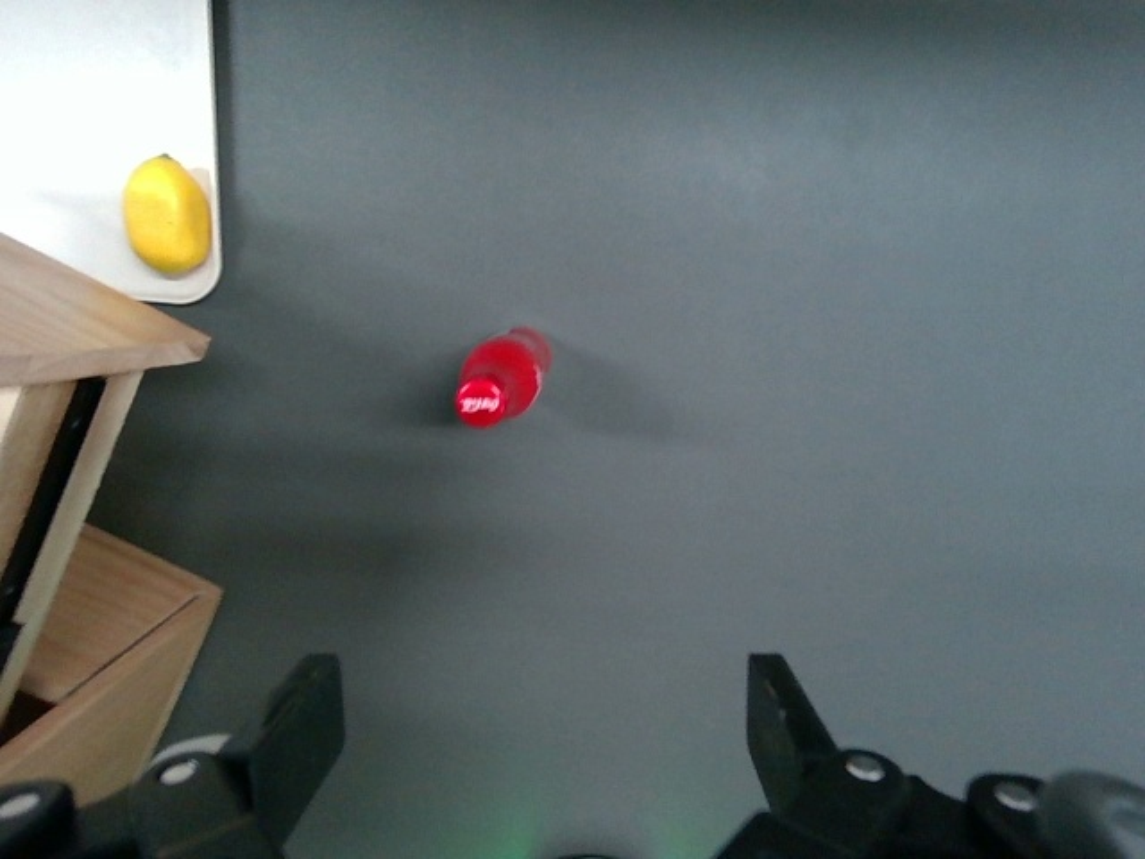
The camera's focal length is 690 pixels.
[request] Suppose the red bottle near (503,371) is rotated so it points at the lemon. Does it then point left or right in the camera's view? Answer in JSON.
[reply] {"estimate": "left"}
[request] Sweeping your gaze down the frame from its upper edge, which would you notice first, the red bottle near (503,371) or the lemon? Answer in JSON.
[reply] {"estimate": "the lemon"}
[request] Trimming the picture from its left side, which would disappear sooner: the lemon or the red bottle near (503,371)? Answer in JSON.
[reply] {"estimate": "the lemon"}
